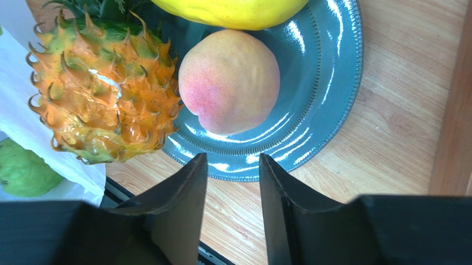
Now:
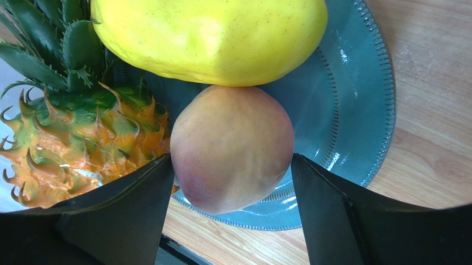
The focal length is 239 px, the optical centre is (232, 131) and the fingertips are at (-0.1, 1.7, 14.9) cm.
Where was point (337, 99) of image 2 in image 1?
[320, 58]
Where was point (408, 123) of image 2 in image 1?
[370, 83]
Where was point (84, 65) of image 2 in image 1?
out of view
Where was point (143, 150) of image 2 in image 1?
[157, 77]
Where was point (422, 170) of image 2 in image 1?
[379, 125]
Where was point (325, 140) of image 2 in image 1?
[306, 93]
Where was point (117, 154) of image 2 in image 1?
[137, 72]
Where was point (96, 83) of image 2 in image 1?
[128, 11]
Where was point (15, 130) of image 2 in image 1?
[45, 41]
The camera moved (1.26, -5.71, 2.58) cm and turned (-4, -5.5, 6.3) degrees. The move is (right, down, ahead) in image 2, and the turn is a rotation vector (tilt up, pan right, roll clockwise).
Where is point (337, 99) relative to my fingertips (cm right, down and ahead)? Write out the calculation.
In image 1: (320, 58)
Lens distortion: small
Without the rotation = (320, 58) rotated by (4, 5.5, -6.3) degrees = (340, 25)
Disparity in y = 25 - 99 = -74 px
Pixels from centre = 25 - 131 = -106 px
Depth = (focal length * move down - pixels from centre * move ahead) / disparity = (239 * (-5.71) - (-106) * 2.58) / (-74) = (-1364.69 - (-273.48)) / (-74) = -1091.21 / (-74) = 14.7 cm
Right of the camera = (x - centre x) * depth / focal length = (337 - 232) * 14.7 / 239 = 6.5 cm
Down from the camera = (y - centre y) * depth / focal length = (99 - 131) * 14.7 / 239 = -2.0 cm
Offset = (right, down, depth) - fingertips = (6.5, -2.0, 14.7) - (-0.1, 1.7, 14.9) = (6.6, -3.7, -0.2) cm
Between the fingers? no
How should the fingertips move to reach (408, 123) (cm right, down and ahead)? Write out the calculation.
In image 1: (370, 83)
Lens distortion: small
Without the rotation = (370, 83) rotated by (4, 5.5, -6.3) degrees = (398, 44)
Disparity in y = 44 - 123 = -79 px
Pixels from centre = 44 - 131 = -87 px
Depth = (focal length * move down - pixels from centre * move ahead) / disparity = (239 * (-5.71) - (-87) * 2.58) / (-79) = (-1364.69 - (-224.46)) / (-79) = -1140.23 / (-79) = 14.4 cm
Right of the camera = (x - centre x) * depth / focal length = (408 - 232) * 14.4 / 239 = 10.6 cm
Down from the camera = (y - centre y) * depth / focal length = (123 - 131) * 14.4 / 239 = -0.5 cm
Offset = (right, down, depth) - fingertips = (10.6, -0.5, 14.4) - (-0.1, 1.7, 14.9) = (10.7, -2.2, -0.5) cm
Between the fingers? no
